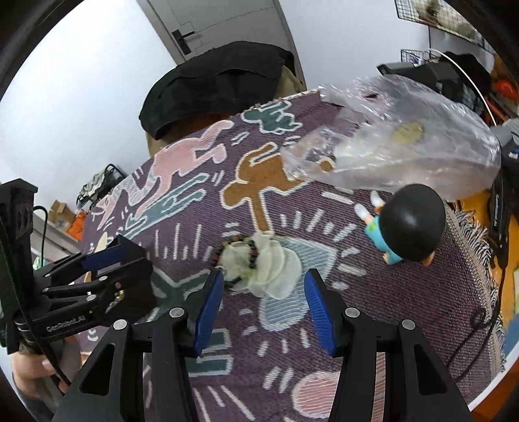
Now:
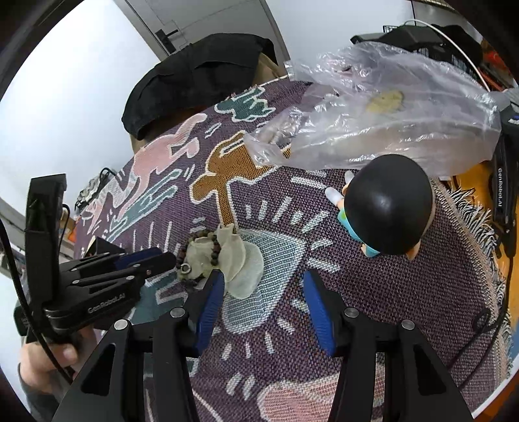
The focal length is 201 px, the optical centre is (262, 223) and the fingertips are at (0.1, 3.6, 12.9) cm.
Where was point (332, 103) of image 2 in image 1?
[364, 129]
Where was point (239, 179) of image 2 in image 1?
[272, 190]
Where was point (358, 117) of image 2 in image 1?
[388, 146]
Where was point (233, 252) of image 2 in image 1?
[272, 257]
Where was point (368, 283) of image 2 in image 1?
[390, 285]
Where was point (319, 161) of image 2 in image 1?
[355, 182]
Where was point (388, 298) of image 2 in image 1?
[405, 297]
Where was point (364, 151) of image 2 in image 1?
[393, 177]
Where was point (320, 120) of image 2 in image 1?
[356, 145]
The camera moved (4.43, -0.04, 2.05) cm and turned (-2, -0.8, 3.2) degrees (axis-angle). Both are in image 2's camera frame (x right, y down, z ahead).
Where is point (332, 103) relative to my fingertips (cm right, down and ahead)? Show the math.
In image 1: (364, 129)
Lens distortion: too large to triangulate
Depth by eye ~ 14.4 cm
Right of the camera ~ 6.1 cm
Down from the camera ~ -10.5 cm
From the fingertips = (right, down, depth) - fingertips = (6.1, -10.5, 14.4) - (0.1, 3.6, 12.9) = (6.0, -14.1, 1.5) cm
Between the fingers? no
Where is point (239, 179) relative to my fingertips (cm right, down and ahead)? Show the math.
In image 1: (272, 190)
Lens distortion: small
Without the rotation = (272, 190) rotated by (2, 0.8, -3.2) degrees = (273, 182)
Shift in x = 273 - 239 = 34 px
Pixels from centre = 273 - 262 = 11 px
Depth = (focal length * move right - pixels from centre * move ahead) / shift = (201 * 4.43 - 11 * 2.05) / 34 = (890.43 - 22.55) / 34 = 867.88 / 34 = 25.5 cm
Right of the camera ~ -3.1 cm
Down from the camera ~ -5.7 cm
From the fingertips = (right, down, depth) - fingertips = (-3.1, -5.7, 25.5) - (0.1, 3.6, 12.9) = (-3.2, -9.3, 12.6) cm
Between the fingers? no
